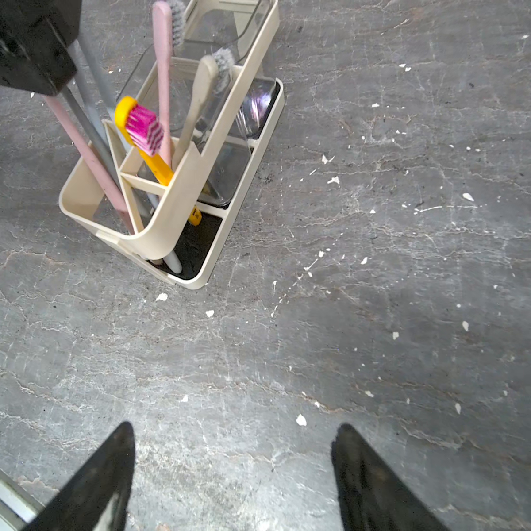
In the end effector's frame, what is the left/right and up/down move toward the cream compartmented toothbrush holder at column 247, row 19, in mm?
The gripper should go 5mm right and 154mm up.
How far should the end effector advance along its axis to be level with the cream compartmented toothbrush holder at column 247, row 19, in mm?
That'd be 270mm.
